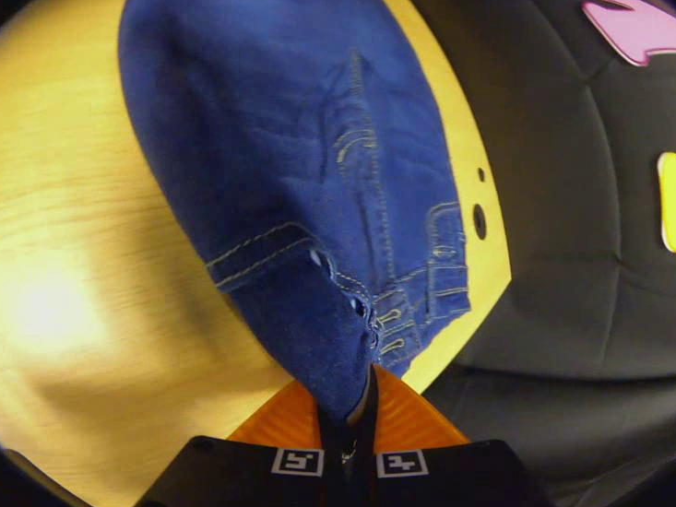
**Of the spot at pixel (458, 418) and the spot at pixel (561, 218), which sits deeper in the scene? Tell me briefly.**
The farther one is the spot at pixel (458, 418).

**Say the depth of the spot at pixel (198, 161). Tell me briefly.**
Depth: 114 millimeters.

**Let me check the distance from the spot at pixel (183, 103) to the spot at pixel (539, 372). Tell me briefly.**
roughly 711 millimeters

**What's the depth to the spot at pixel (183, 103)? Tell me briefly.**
Depth: 106 millimeters.

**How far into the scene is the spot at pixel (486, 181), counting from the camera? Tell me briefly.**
430 millimeters from the camera.

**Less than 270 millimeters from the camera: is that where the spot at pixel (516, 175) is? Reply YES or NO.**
NO

